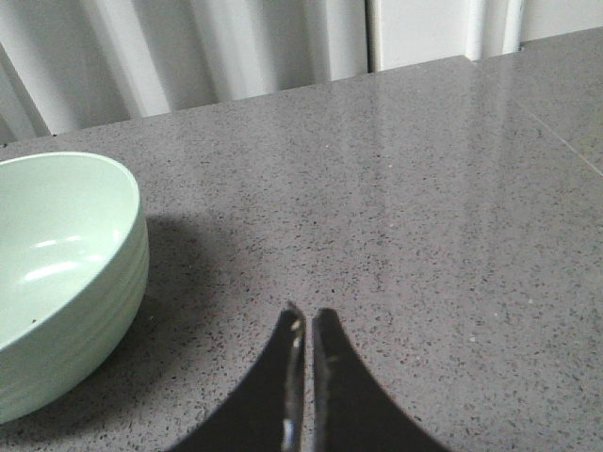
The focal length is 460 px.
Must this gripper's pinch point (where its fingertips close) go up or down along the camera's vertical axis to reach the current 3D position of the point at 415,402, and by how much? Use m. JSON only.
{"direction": "down", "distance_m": 0.070}

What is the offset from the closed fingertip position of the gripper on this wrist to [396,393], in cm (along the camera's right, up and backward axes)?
(5.0, -6.8, -14.3)

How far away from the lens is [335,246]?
361 millimetres

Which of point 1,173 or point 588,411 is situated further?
point 1,173

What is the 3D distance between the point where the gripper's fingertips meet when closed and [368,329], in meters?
0.188

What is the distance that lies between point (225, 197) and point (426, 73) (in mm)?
315

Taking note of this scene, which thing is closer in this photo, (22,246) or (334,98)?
(22,246)

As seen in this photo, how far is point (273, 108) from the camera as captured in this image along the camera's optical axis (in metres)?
0.572

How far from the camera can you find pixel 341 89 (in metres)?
0.584

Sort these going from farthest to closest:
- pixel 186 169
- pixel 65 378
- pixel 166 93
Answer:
pixel 166 93
pixel 186 169
pixel 65 378

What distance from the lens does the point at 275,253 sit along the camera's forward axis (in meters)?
0.364

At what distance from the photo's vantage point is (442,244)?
0.346 meters

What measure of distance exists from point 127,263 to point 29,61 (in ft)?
1.403

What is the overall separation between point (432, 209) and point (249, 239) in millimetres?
153

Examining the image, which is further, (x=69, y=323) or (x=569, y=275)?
(x=569, y=275)

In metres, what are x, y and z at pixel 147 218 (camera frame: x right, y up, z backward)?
(-0.145, -0.003, -0.427)

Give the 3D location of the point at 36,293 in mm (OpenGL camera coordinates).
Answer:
(-203, -58, -351)

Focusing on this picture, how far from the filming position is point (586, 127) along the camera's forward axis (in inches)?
17.23

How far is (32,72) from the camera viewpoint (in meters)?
0.561

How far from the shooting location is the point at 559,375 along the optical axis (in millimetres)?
255

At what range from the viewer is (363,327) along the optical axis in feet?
0.979

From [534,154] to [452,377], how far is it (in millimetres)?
244

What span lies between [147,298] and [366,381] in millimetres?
297

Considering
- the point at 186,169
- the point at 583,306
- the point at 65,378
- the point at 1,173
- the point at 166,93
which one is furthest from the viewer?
the point at 166,93

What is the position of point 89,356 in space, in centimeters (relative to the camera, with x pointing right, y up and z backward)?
(-11.8, -7.7, -25.4)

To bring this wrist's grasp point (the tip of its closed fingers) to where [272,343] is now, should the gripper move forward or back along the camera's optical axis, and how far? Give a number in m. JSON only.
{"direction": "back", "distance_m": 0.022}

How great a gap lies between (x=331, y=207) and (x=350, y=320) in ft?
0.402
